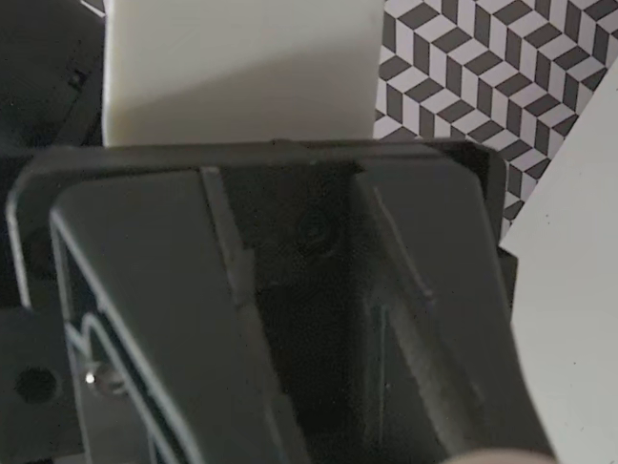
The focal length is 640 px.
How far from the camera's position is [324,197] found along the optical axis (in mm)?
106

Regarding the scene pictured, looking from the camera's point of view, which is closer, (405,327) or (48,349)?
(405,327)

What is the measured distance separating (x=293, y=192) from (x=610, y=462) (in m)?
0.380

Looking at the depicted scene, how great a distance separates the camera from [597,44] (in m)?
0.595

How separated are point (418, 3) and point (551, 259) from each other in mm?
231

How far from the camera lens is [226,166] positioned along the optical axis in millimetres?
100

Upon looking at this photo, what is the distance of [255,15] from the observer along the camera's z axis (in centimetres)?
10.8

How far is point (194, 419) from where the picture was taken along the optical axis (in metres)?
0.071

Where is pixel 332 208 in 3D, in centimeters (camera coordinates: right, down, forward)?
(0.4, -0.3, 10.6)

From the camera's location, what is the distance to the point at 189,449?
0.069 m

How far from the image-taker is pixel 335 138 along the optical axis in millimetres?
119

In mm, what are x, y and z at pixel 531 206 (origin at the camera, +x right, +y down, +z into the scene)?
(203, -19, 572)

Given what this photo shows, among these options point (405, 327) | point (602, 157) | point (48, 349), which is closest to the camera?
point (405, 327)

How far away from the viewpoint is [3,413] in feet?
0.362

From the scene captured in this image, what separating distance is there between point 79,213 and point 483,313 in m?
0.056

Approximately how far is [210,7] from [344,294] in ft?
0.160

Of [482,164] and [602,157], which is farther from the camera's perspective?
[602,157]

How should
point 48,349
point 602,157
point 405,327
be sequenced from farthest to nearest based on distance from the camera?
point 602,157, point 48,349, point 405,327

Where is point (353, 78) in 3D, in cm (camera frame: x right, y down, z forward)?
(0.9, -2.5, 11.6)

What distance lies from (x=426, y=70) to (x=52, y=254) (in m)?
0.518

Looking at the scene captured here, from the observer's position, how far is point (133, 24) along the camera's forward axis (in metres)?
0.105
